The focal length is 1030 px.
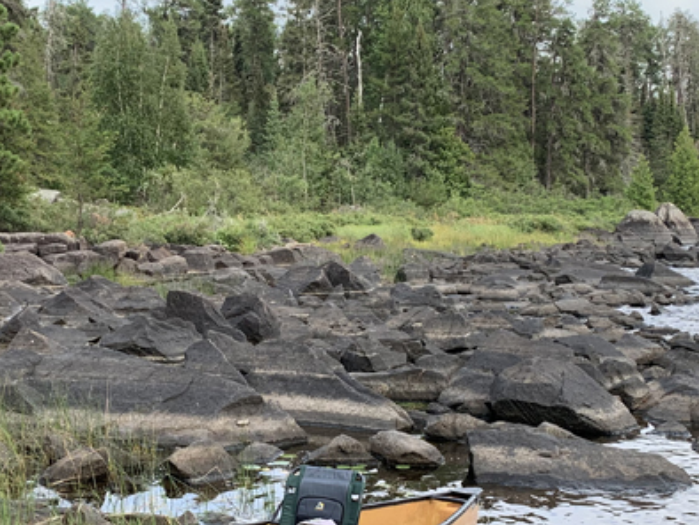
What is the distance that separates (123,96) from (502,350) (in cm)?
4069

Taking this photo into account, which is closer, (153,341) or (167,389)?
(167,389)

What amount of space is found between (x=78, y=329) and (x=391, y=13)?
56.1 m

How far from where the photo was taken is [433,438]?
1241 cm

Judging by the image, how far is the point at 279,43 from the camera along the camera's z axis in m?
77.2

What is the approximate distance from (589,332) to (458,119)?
180 ft

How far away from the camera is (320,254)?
118 ft

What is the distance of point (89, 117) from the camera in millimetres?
39710

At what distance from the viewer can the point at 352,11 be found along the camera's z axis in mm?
76360

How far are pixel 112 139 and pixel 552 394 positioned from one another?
38536 mm

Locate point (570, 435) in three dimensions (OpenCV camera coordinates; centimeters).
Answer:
(246, 195, 1170)

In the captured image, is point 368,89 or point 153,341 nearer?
point 153,341

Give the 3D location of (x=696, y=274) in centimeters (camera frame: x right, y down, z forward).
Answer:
(1296, 51, 4020)

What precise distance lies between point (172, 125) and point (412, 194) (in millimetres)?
16205

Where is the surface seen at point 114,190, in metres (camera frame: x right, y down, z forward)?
(-11.10, -3.37, 48.10)

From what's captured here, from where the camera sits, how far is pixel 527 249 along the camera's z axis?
4631 cm

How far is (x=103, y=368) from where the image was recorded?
12.5 metres

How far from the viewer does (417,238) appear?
46.2m

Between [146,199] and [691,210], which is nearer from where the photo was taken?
[146,199]

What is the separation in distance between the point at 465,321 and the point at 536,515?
10.6m

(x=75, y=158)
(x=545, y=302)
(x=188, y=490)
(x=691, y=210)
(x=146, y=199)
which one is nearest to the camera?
(x=188, y=490)

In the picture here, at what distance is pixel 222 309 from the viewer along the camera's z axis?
1876 cm

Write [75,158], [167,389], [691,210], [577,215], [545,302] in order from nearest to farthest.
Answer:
[167,389] < [545,302] < [75,158] < [577,215] < [691,210]
